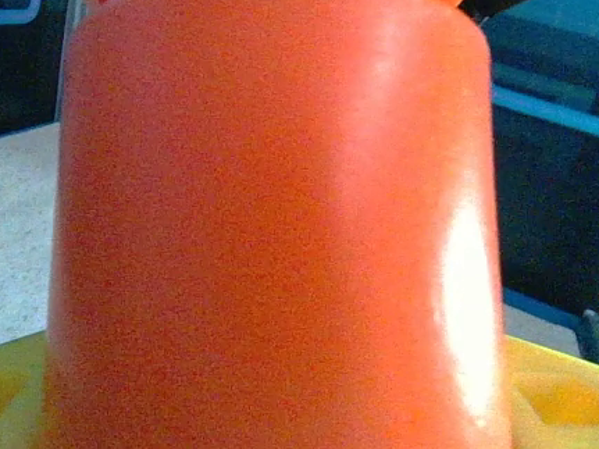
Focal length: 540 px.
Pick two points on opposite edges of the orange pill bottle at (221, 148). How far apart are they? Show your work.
True span ≈ 4.7 cm
Edges: (60, 148), (492, 148)
Apparent span = 492 - 60 = 432 px
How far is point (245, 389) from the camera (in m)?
0.05
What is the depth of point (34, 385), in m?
0.06
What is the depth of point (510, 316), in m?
0.58
